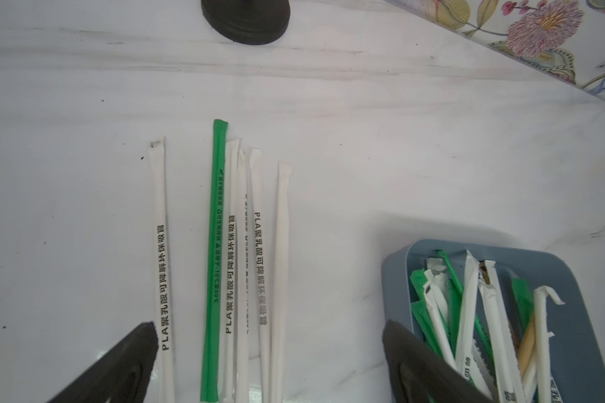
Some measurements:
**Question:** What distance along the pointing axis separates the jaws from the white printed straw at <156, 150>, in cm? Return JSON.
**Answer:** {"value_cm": 15.7}

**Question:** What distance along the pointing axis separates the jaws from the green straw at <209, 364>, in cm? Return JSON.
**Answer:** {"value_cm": 4.5}

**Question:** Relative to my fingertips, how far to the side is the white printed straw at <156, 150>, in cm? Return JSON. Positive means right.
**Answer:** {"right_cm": -10.8}

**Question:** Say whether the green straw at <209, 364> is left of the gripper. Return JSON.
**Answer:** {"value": true}

